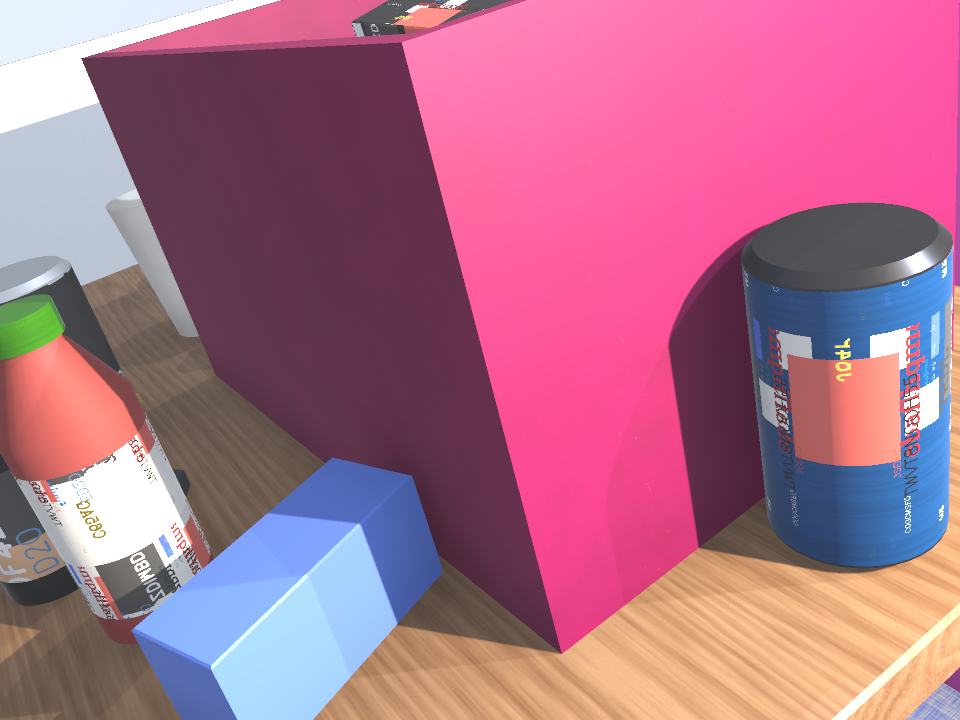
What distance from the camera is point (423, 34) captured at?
0.751 ft

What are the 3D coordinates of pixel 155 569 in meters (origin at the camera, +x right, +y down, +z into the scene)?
(-0.138, 0.089, 0.373)

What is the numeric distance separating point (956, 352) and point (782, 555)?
17.0 centimetres

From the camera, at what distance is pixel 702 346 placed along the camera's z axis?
325 mm

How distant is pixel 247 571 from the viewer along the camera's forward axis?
32.3 centimetres

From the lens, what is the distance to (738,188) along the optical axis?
313mm

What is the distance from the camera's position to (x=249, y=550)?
335mm

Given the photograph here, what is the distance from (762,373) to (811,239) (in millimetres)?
49

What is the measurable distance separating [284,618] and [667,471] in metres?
0.149

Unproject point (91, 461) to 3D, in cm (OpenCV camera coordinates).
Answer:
(-15.3, 4.0, 34.6)

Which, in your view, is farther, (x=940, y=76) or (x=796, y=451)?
(x=940, y=76)

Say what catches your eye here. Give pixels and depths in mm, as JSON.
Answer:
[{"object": "can", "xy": [853, 379], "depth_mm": 285}]

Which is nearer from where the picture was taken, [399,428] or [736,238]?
[736,238]

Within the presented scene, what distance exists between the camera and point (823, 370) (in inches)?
11.31

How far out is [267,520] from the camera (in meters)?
0.350

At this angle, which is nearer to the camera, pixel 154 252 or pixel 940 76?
pixel 940 76

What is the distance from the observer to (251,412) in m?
0.556

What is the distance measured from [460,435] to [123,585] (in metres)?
0.170
